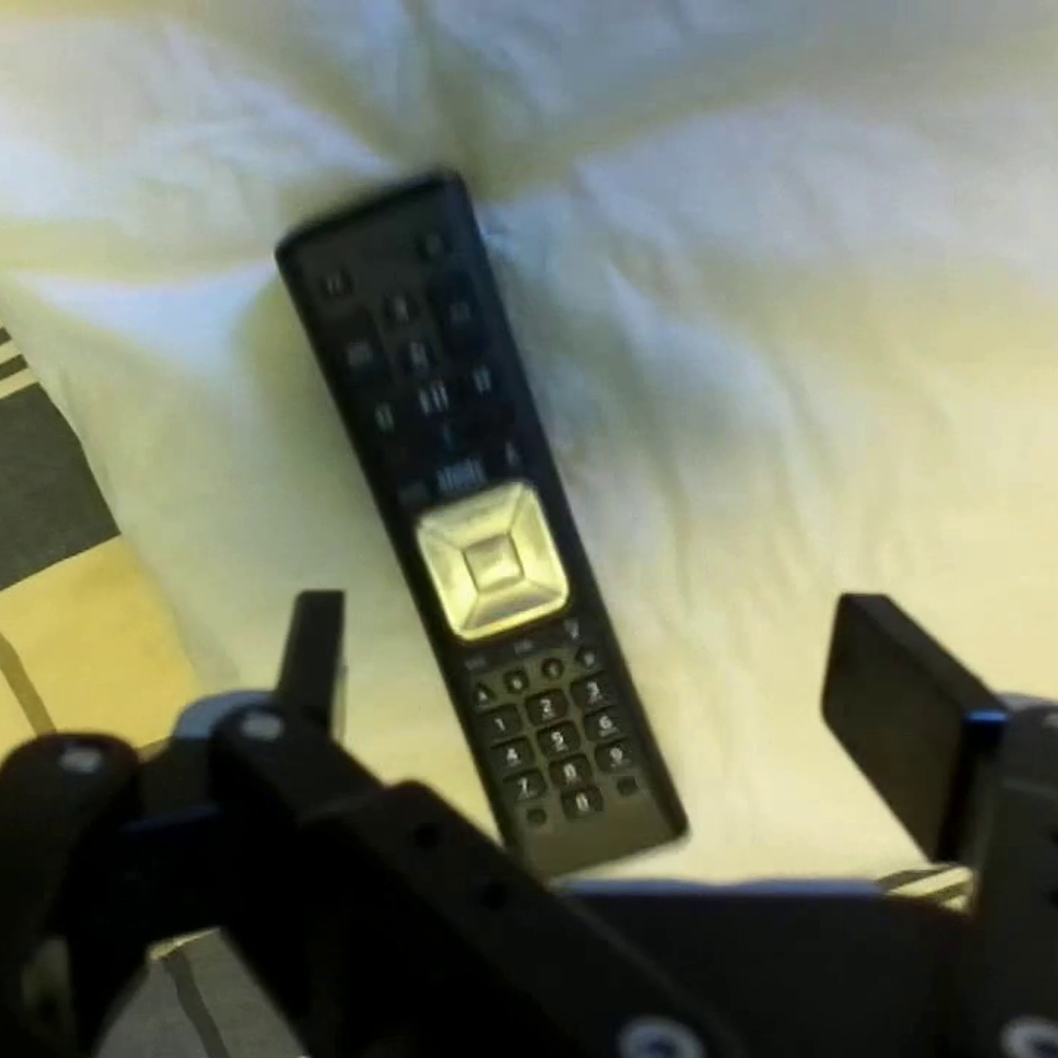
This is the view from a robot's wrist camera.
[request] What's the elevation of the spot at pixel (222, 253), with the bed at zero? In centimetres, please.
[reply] It's 0.0 cm up.
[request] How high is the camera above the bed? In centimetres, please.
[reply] The camera is at 28.5 cm.
